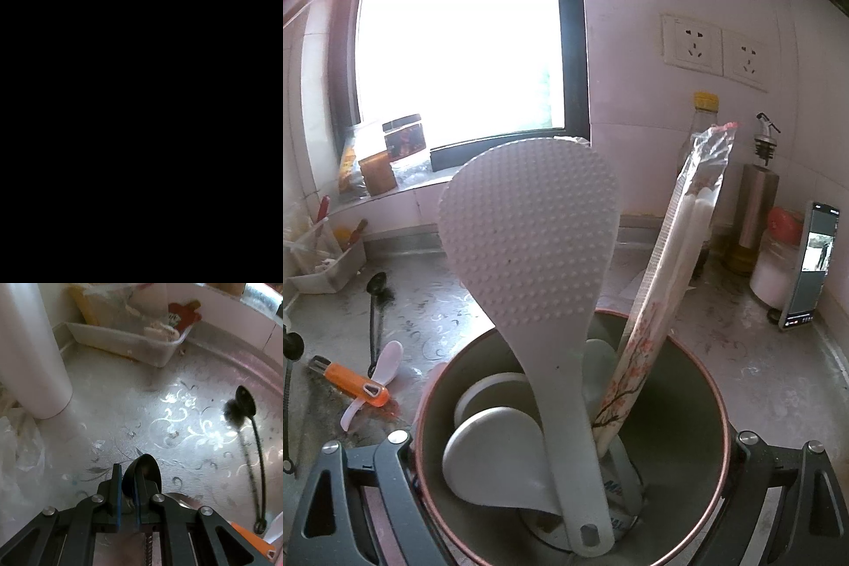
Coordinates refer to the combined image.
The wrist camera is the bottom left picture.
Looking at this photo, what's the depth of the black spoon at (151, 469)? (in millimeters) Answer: 126 millimeters, roughly.
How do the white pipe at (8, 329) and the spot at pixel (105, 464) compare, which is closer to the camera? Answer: The white pipe at (8, 329) is closer.
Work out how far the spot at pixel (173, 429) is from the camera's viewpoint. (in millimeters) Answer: The camera is 184 millimeters from the spot at pixel (173, 429).
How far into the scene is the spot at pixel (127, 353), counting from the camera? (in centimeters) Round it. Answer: Looks like 23 centimeters.
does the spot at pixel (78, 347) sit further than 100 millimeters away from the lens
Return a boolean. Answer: True
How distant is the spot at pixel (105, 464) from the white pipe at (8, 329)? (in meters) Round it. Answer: Somewhere around 0.16 meters.
